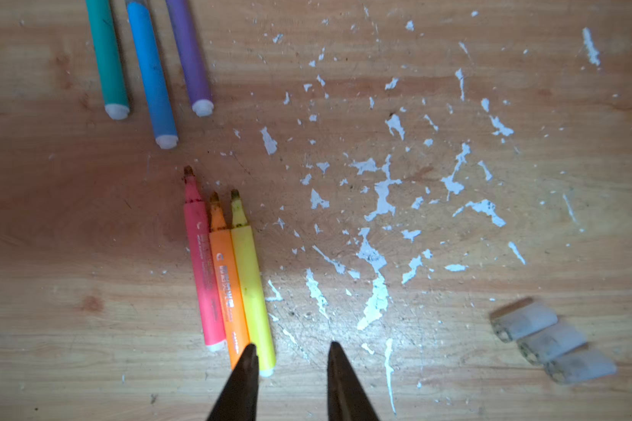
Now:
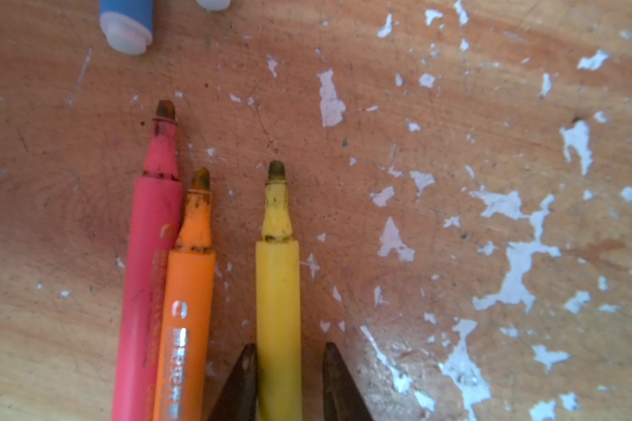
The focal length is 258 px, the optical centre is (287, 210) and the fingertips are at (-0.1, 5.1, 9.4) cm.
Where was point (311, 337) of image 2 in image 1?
[289, 258]
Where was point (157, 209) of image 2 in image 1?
[193, 217]
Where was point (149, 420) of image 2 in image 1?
[220, 313]
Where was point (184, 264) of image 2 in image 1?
[216, 236]
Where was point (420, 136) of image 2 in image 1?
[317, 145]
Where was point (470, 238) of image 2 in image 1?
[354, 187]
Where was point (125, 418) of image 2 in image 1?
[208, 319]
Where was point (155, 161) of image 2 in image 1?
[188, 195]
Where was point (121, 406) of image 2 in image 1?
[205, 314]
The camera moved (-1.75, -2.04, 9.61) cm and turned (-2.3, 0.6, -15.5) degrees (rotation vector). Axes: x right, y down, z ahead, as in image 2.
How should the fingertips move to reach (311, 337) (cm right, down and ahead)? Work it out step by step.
Same point in image 1: (289, 258)
Lens distortion: small
Corrected for the turn = (289, 258) rotated by (2.3, -0.6, 15.5) degrees = (275, 246)
Parallax in y = 246 − 337 = -91 px
Pixels from centre = 246 − 210 = 36 px
Depth = (focal length × move down − pixels from centre × move ahead) / parallax = (258 × (-2.04) − 36 × 9.61) / (-91) = (-526.32 − 345.96) / (-91) = -872.28 / (-91) = 9.6 cm
Right of the camera ≈ 0.9 cm
Down from the camera ≈ 4.4 cm
Offset = (right, down, depth) − fingertips = (0.9, 4.4, 9.6) − (-0.1, 5.1, 9.4) = (1.0, -0.7, 0.2) cm
Would closing now pinch that exact spot? yes
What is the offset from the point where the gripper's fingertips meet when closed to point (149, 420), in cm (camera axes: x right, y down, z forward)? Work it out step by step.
Same point in image 1: (220, 313)
Lens distortion: small
Corrected for the turn = (220, 313) rotated by (2.3, -0.6, 15.5) degrees = (195, 280)
Parallax in y = 280 − 420 = -140 px
Pixels from centre = 280 − 210 = 70 px
Depth = (focal length × move down − pixels from centre × move ahead) / parallax = (258 × (-2.04) − 70 × 9.61) / (-140) = (-526.32 − 672.7) / (-140) = -1199.02 / (-140) = 8.6 cm
Right of the camera ≈ -4.6 cm
Down from the camera ≈ 6.5 cm
Offset = (right, down, depth) − fingertips = (-4.6, 6.5, 8.6) − (-0.1, 5.1, 9.4) = (-4.5, 1.4, -0.8) cm
Would closing now pinch that exact spot? maybe
